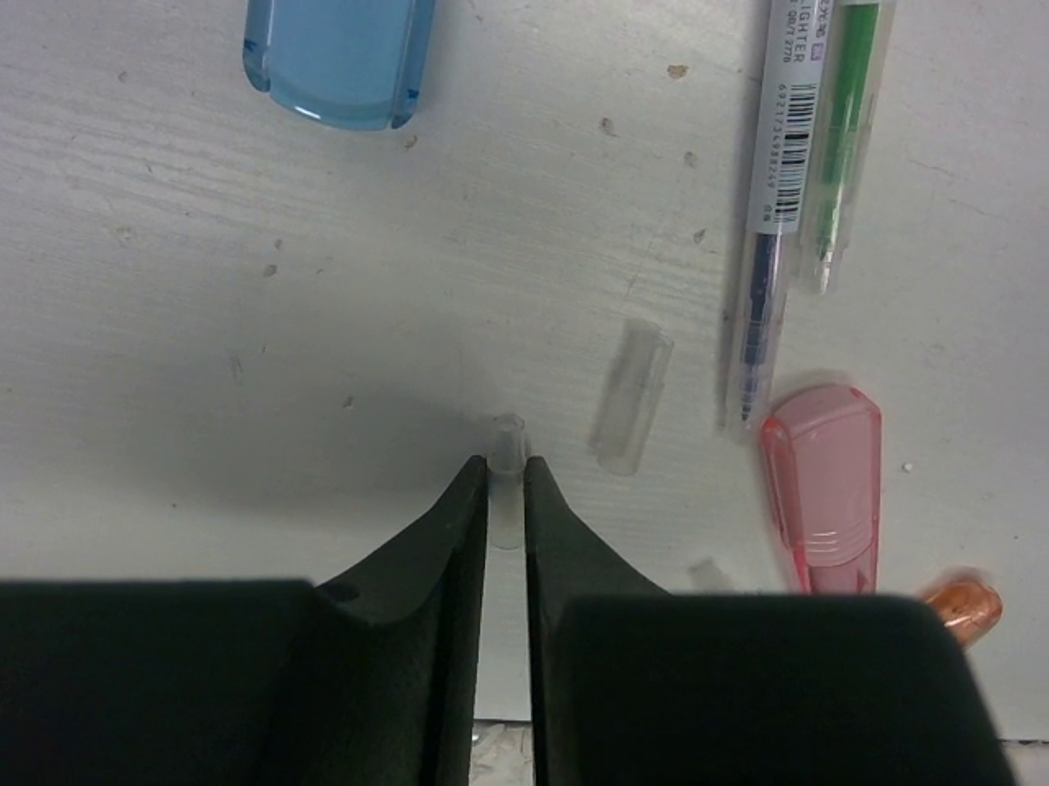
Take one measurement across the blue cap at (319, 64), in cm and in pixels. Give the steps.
Actual size ≈ 2.7 cm
Opposite edges: (245, 64), (423, 64)
Size in the image = 423 − 245 = 178 px
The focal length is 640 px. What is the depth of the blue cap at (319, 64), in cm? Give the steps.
Distance = focal length × actual size ÷ size in the image = 640 × 2.7 ÷ 178 = 9.7 cm
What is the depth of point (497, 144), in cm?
11.7
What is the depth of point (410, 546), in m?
0.09
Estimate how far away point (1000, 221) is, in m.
0.14
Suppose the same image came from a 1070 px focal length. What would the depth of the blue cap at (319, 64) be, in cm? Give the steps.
Distance = focal length × actual size ÷ size in the image = 1070 × 2.7 ÷ 178 = 16.2 cm
